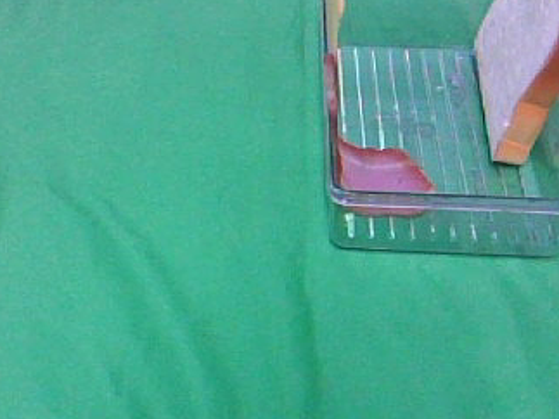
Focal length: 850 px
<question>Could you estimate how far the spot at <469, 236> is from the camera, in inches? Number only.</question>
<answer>18.5</answer>
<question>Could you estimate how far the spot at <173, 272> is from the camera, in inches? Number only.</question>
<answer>17.5</answer>
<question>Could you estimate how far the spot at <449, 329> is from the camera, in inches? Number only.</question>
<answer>17.1</answer>
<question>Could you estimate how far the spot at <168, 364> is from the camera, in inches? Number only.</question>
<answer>16.0</answer>
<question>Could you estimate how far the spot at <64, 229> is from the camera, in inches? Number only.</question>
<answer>18.0</answer>
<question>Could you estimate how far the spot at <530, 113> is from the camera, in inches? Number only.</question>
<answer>19.0</answer>
